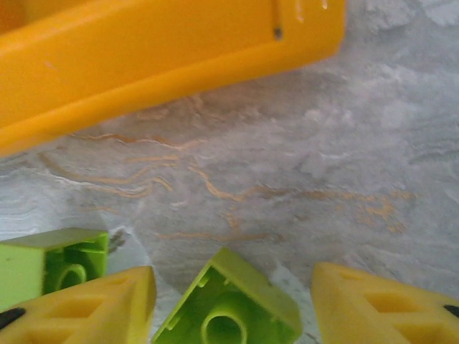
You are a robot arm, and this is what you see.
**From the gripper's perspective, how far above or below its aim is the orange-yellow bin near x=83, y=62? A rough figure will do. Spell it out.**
seven centimetres up

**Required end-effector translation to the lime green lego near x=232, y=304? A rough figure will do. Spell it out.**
zero centimetres to the left / zero centimetres down / one centimetre back

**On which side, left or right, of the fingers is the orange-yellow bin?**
left

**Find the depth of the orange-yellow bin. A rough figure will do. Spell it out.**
seven centimetres

